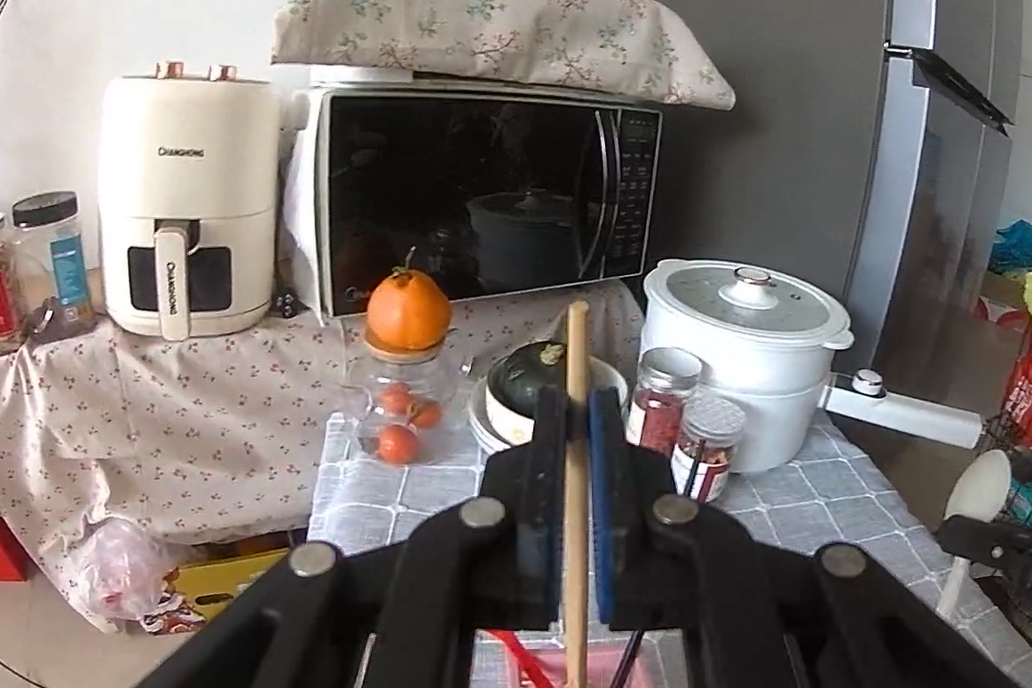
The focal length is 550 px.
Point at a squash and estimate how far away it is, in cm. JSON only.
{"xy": [410, 314], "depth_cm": 47.6}
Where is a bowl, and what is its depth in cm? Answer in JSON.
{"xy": [513, 427], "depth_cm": 51.3}
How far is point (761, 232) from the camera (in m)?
0.827
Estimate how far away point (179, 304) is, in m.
0.440
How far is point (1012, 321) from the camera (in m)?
1.999
